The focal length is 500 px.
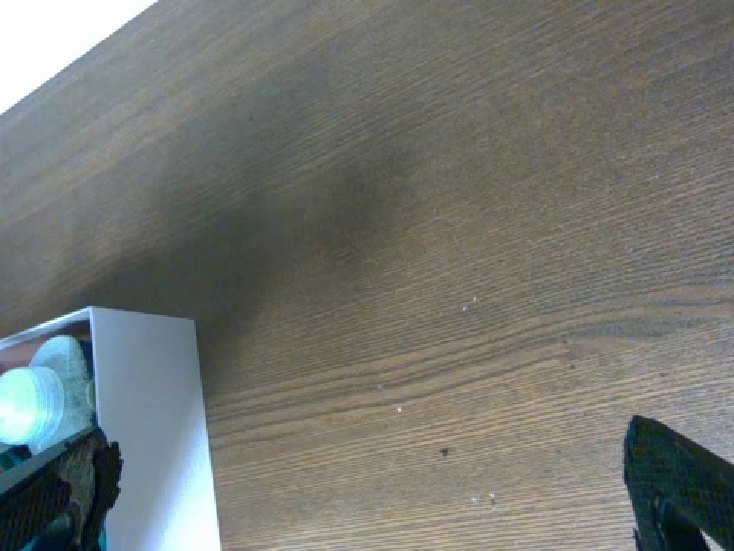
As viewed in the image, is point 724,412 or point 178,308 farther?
point 178,308

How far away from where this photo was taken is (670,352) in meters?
0.26

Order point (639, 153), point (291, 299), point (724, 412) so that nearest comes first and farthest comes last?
point (724, 412) → point (639, 153) → point (291, 299)

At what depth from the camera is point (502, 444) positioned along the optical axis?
280mm

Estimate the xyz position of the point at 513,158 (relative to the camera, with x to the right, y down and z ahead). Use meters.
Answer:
(0.089, -0.072, 0.306)

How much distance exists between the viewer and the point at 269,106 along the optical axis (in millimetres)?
391

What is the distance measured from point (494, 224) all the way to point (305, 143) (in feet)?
0.51

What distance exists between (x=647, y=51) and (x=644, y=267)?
125 mm

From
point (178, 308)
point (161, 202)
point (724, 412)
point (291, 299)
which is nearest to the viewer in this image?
point (724, 412)

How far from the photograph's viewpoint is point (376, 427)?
31.1 cm

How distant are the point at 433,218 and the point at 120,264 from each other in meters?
0.28

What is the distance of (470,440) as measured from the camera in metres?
0.29

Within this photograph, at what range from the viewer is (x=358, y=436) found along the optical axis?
314 millimetres

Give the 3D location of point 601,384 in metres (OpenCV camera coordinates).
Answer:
(0.124, 0.058, 0.266)

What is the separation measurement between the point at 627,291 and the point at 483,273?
3.02 inches

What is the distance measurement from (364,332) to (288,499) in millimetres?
122

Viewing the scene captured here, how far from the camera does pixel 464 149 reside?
320mm

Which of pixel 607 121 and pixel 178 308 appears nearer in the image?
pixel 607 121

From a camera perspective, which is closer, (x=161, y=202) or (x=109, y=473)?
(x=109, y=473)

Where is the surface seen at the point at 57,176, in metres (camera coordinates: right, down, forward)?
(-0.314, -0.100, 0.488)

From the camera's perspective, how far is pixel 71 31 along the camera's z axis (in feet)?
1.57

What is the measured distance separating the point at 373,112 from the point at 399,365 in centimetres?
17.6

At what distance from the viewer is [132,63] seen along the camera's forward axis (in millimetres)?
471
